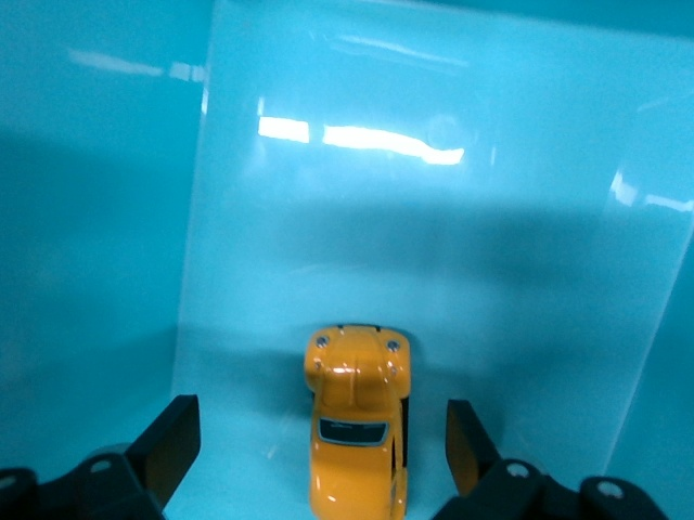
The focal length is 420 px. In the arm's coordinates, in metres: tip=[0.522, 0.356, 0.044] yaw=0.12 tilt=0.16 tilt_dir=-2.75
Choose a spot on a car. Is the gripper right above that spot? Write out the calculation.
Car: at (356, 434)
Where the gripper would land: (334, 400)
Gap right in the image ≈ 0.011 m
Gap up in the image ≈ -0.012 m
Image right, in the arm's axes = (cos(yaw), sin(yaw)) = (cos(0.12), sin(0.12)) = (0.993, 0.120)
Image up, in the arm's axes = (-sin(yaw), cos(yaw)) = (-0.120, 0.993)
Move = gap right · image right + gap up · image up = 0.011 · (0.993, 0.120) + (-0.012) · (-0.120, 0.993) = (0.012, -0.011) m
New position = tip + move = (0.522, 0.356) + (0.012, -0.011) = (0.534, 0.345) m
Length of the move = √(0.012² + (-0.011)²) = 0.016 m
Lined up (within 0.02 m)? 0.016 < 0.02, so yes
